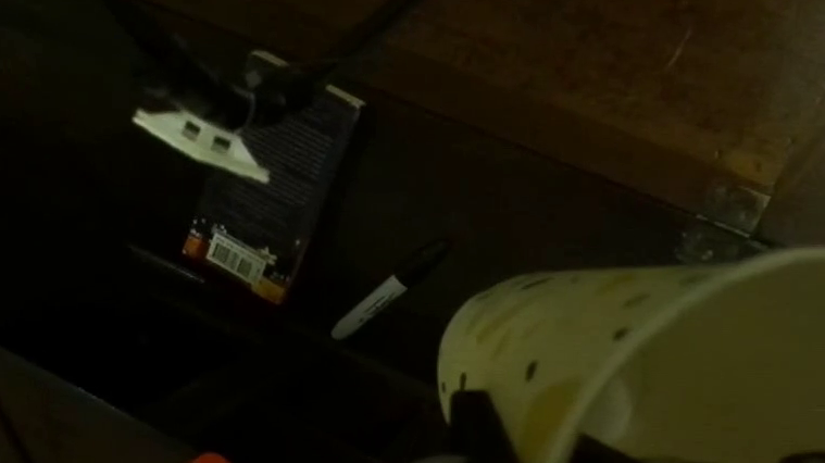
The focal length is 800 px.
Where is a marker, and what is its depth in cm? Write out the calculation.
Position in the image: (421, 263)
Edges: (336, 339), (447, 240)
Apparent size = √((447 - 336)² + (339 - 240)²) = 149 px
Real size ≈ 13.8 cm
Depth = focal length · real size / apparent size = 800 · 13.8 / 149 = 74.1 cm
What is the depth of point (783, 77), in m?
0.574
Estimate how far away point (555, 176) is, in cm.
64.3
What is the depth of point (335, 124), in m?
0.663
